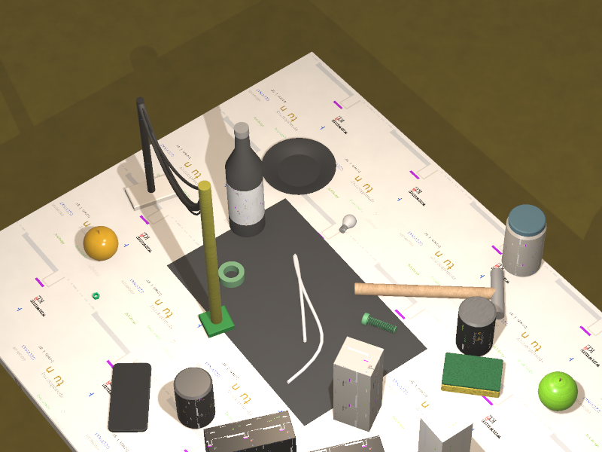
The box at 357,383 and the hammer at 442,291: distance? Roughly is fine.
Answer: The direct distance between the box at 357,383 and the hammer at 442,291 works out to 0.4 m.
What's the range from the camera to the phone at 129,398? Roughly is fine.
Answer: The range from the camera to the phone at 129,398 is 3.4 m.
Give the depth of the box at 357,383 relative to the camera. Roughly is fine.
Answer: The camera is separated from the box at 357,383 by 3.2 m.
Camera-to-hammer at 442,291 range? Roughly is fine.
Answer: The distance between the camera and the hammer at 442,291 comes out to 3.5 m.
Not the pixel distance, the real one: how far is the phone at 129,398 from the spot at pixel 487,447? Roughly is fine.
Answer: The real-world distance between the phone at 129,398 and the spot at pixel 487,447 is approximately 0.7 m.
